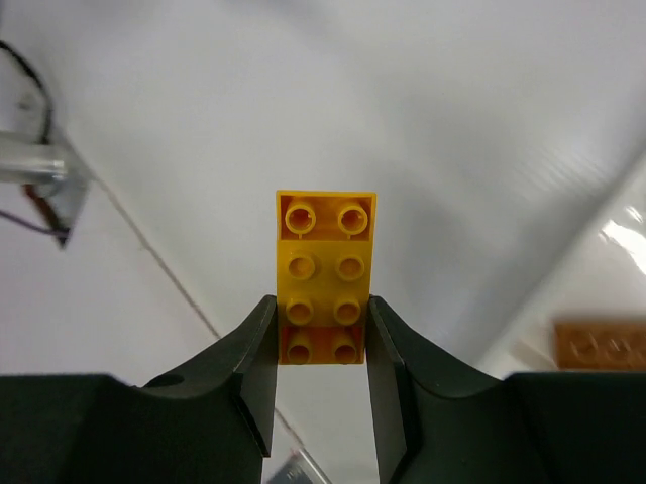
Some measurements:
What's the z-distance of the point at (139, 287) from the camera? 0.474 meters.
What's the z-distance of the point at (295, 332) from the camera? 0.135 meters.
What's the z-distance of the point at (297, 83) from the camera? 0.344 meters.
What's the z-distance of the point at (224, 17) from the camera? 0.379 meters.
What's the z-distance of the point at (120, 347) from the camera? 0.503 meters.
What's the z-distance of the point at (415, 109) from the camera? 0.296 meters.
